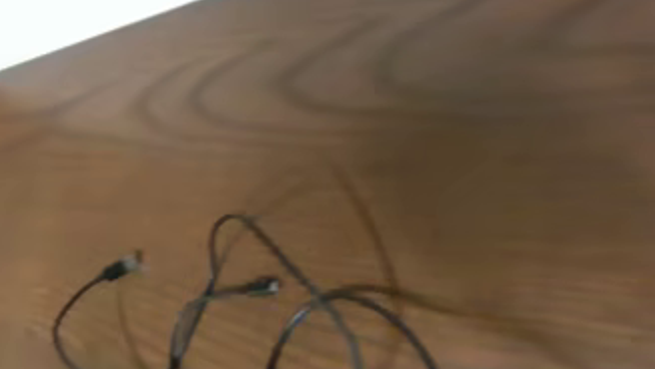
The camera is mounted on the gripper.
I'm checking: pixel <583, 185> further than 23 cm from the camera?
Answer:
Yep
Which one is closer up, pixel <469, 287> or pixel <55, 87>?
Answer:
pixel <469, 287>
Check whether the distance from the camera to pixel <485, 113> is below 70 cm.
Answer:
Yep
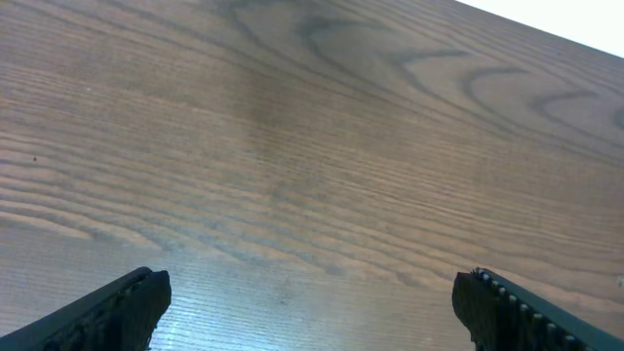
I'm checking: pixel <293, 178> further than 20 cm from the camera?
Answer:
Yep
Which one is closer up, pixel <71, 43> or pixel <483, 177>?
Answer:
pixel <71, 43>
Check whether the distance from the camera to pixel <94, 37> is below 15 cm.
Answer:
Nope
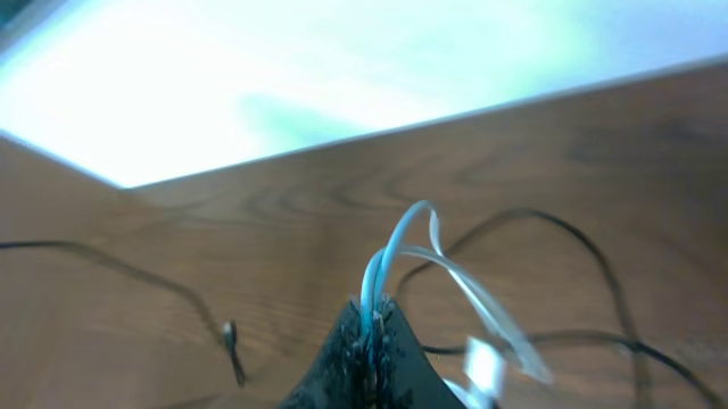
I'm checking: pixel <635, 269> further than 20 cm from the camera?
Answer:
Yep
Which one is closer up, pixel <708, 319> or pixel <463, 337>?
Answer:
pixel <708, 319>
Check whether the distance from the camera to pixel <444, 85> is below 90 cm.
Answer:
Yep
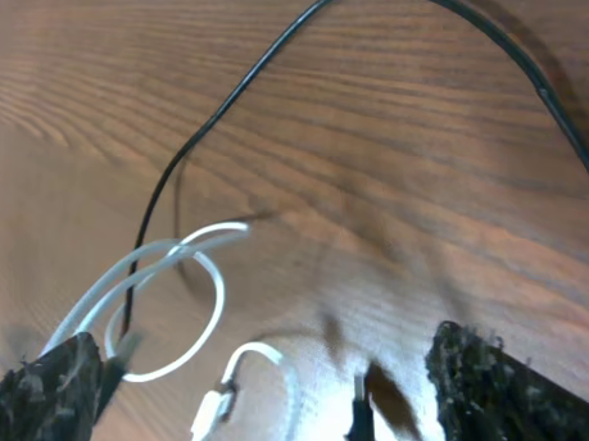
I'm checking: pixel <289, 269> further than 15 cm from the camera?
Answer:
Yep
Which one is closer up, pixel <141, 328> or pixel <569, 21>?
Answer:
pixel <569, 21>
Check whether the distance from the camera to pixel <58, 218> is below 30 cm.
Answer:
Nope
